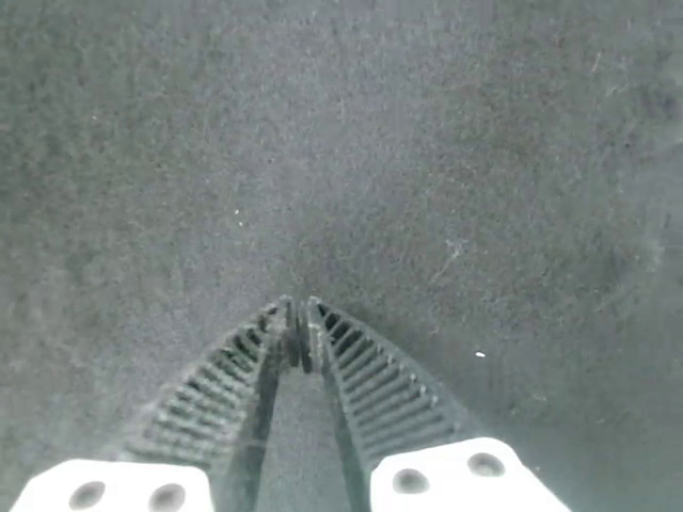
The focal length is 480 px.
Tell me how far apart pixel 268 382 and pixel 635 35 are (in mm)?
133

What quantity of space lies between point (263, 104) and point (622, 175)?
100 millimetres

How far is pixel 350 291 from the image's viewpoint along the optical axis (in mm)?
131

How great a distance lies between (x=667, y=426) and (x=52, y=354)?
0.174m

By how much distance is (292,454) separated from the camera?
133 mm

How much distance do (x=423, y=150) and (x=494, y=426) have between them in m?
0.080

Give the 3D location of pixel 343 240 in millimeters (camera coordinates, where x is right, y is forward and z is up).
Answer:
(2, 129, 2)

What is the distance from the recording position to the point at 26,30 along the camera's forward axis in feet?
0.385

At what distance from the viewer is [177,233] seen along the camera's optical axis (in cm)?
12.5

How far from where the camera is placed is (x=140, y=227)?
124mm

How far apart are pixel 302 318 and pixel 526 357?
0.212ft

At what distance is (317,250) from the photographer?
12.9cm

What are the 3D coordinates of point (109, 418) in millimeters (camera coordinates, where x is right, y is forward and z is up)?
(-59, 127, -44)

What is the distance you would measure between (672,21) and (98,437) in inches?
7.55

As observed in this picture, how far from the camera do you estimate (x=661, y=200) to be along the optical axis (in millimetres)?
137

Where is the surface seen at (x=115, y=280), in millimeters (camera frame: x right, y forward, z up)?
(-56, 124, -8)

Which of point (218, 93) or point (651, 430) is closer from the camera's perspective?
point (218, 93)

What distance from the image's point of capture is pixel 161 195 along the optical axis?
0.124 m

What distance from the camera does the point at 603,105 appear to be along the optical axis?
0.437 feet
